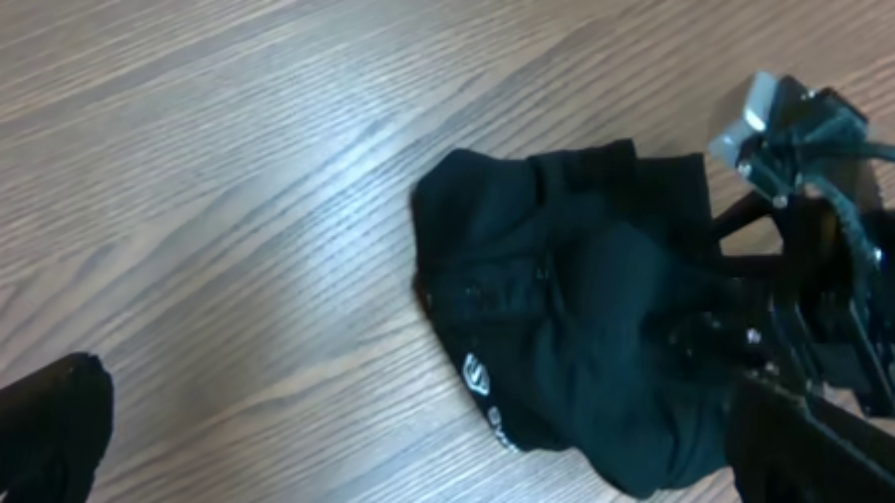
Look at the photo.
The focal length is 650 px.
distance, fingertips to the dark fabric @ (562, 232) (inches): 11
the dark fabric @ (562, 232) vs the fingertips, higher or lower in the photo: higher
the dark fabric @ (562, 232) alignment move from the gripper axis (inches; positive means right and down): 3, 5
